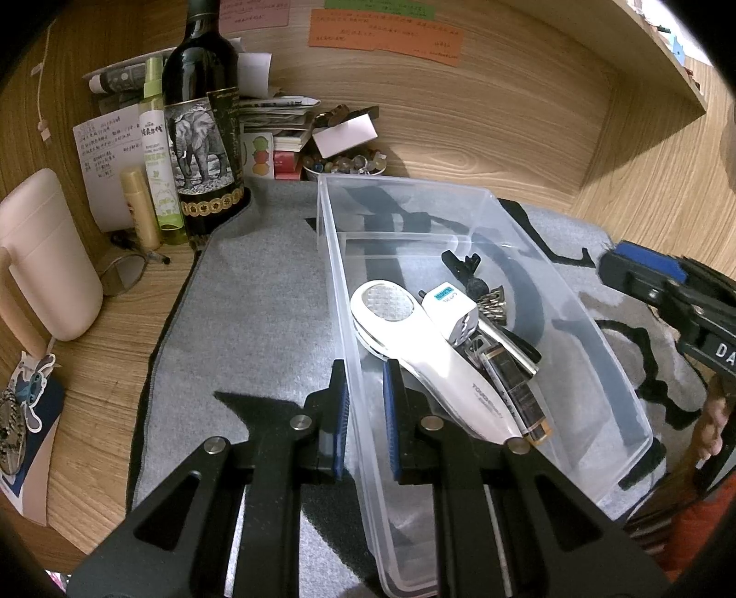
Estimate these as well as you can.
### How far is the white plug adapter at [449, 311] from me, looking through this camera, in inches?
6.9 inches

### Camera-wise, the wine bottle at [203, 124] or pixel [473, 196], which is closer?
the wine bottle at [203, 124]

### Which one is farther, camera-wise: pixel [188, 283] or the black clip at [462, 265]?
the black clip at [462, 265]

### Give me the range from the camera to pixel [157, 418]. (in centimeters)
13.6 centimeters

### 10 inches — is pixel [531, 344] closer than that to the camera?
yep

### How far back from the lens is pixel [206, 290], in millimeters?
212 millimeters

